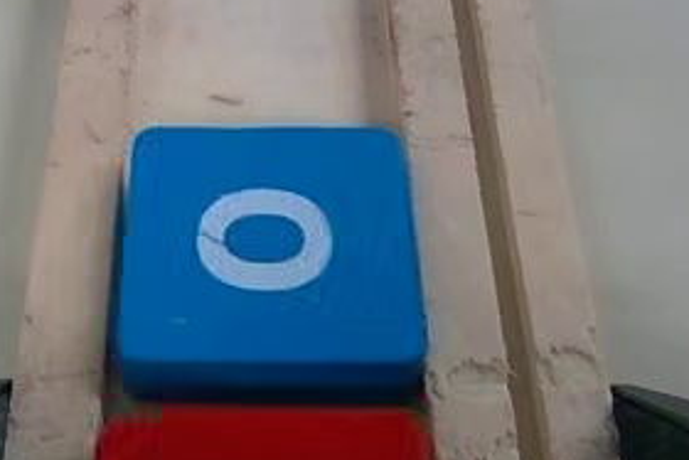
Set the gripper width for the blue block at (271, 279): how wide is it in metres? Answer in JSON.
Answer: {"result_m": 0.031}
